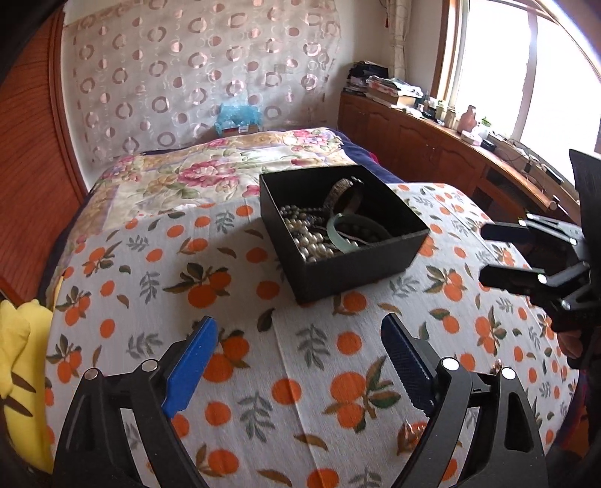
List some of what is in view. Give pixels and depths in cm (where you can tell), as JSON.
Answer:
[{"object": "wooden counter", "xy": [432, 143], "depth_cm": 116.3}, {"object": "light green bangle", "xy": [338, 238]}, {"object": "yellow cloth", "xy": [21, 358]}, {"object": "dark bracelet", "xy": [346, 193]}, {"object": "black box", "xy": [361, 270], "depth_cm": 18.5}, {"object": "bright window", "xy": [526, 68]}]

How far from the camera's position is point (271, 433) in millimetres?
121

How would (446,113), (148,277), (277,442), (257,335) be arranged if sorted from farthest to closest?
(446,113) > (148,277) > (257,335) > (277,442)

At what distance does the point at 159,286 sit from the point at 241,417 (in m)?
0.140

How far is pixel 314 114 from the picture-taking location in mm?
1844

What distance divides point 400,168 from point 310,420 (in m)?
1.722

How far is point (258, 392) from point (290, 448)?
0.048 metres

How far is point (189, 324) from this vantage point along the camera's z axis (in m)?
0.169

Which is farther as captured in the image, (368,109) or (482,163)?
(368,109)

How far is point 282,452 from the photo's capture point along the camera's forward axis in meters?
0.111

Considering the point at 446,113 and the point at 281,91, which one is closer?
the point at 446,113

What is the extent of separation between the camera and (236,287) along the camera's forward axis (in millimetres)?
199

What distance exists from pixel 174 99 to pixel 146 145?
44.9 cm

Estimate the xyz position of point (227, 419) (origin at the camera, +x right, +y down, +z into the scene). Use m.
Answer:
(-0.050, 0.113, 0.124)

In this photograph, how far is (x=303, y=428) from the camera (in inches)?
4.92

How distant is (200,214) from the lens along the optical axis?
260 mm

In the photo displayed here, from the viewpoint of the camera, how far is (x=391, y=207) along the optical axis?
0.743 feet

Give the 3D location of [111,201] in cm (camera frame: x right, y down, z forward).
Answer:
(-76.9, -22.2, 69.1)
